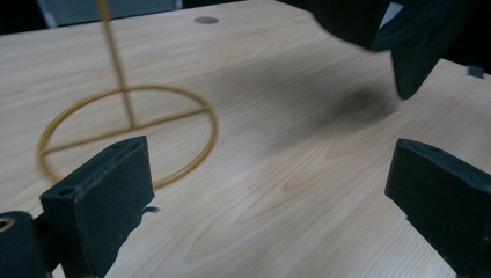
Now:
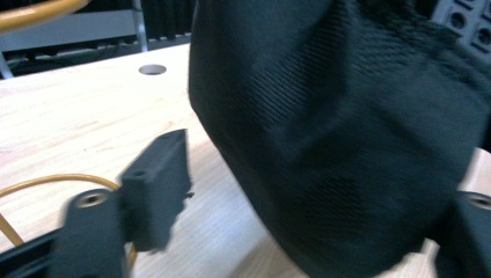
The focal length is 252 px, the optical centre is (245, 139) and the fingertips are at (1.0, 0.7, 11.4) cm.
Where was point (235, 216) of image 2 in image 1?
[296, 118]
